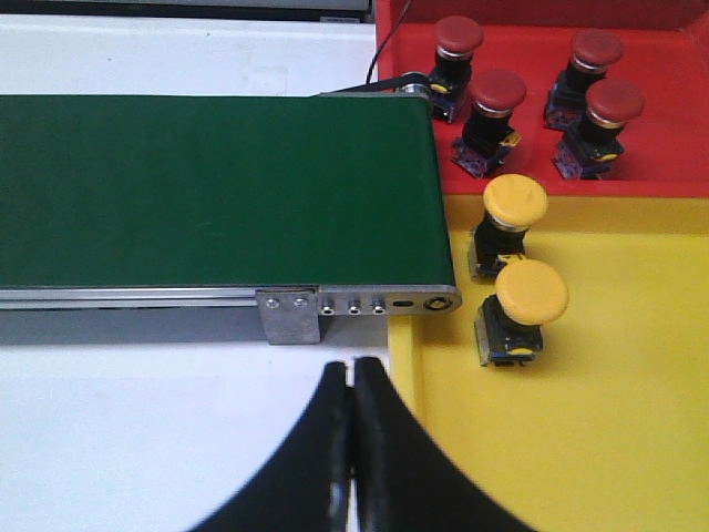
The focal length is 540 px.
In the real world, how wide is the yellow button near <533, 293> (cm)? Use a full sentence.
The span of the yellow button near <533, 293> from edge to edge is 3.6 centimeters.
which is deeper the yellow tray near <587, 438> or the red button near <459, 33>
Use a full sentence.
Of the yellow tray near <587, 438> and the red button near <459, 33>, the one with the larger depth is the red button.
